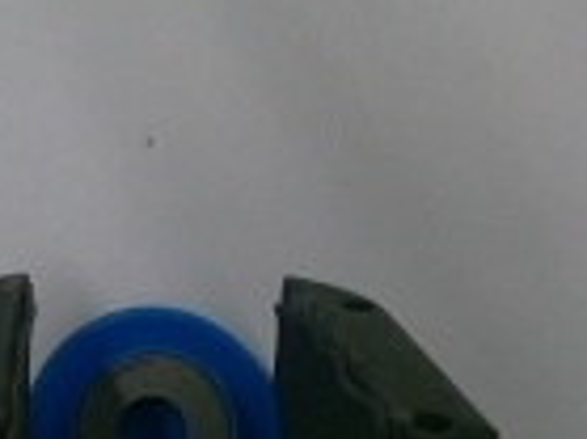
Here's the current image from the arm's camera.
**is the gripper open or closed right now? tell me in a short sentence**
it's open, with its jaws apart on either side of the round thing.

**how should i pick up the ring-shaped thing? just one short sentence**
grip it evenly by its outer rim and squeeze gently so it doesn't slip or roll away.

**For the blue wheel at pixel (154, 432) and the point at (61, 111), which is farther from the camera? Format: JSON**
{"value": "point at (61, 111)"}

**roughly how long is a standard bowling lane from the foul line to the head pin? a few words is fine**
about 18 metres, or 60 feet

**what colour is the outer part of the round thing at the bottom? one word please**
blue

